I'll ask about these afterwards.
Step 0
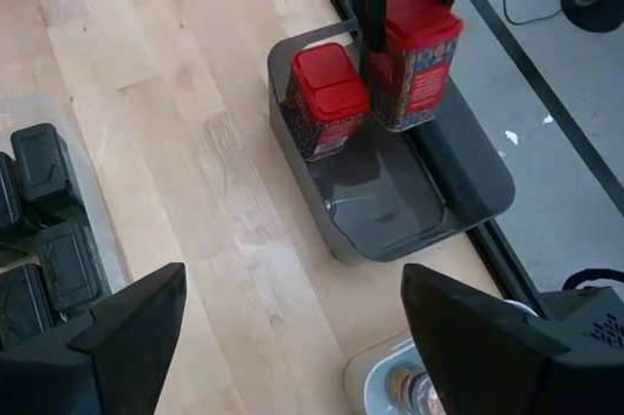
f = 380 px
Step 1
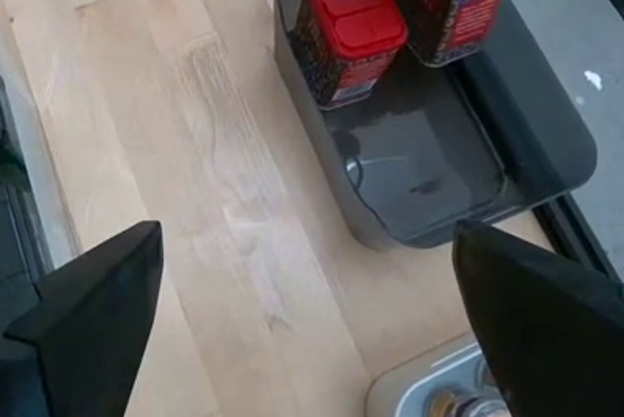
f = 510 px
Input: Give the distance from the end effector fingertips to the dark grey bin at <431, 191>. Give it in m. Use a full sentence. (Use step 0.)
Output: The straight-line distance between the gripper tips and the dark grey bin at <431, 191> is 0.303 meters.
